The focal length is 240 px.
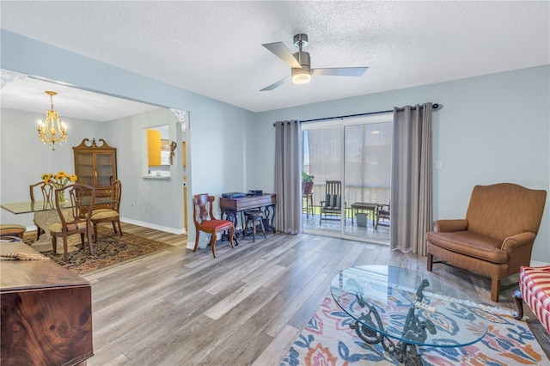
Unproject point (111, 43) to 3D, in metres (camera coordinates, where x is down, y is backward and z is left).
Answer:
(-1.34, -2.32, 1.57)

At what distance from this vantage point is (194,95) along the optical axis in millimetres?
3846

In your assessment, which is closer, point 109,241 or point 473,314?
point 473,314

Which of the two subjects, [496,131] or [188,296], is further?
[496,131]

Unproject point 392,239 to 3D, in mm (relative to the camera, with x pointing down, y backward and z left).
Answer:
(871, -3760, -1816)

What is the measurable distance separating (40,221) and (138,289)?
2.80m

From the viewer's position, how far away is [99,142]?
19.3 ft

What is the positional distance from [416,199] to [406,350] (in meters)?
2.44

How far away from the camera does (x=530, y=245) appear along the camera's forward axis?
8.21ft

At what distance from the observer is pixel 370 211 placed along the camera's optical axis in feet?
14.2

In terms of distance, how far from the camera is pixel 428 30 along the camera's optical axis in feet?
7.00

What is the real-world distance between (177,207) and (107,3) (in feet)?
11.5

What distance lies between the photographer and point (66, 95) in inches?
155

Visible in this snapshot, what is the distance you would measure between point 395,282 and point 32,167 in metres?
6.71

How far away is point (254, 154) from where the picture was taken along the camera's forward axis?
205 inches

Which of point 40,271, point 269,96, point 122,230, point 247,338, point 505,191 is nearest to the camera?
point 40,271

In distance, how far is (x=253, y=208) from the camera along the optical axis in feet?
14.3

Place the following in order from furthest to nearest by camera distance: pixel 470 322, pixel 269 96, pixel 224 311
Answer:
pixel 269 96 → pixel 224 311 → pixel 470 322

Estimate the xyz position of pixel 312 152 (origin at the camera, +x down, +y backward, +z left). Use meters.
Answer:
(-0.59, -4.70, -0.72)

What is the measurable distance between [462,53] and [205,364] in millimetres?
3666

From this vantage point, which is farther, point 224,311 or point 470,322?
point 224,311

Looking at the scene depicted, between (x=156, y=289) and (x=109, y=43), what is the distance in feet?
8.18

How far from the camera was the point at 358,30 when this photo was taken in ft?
6.99
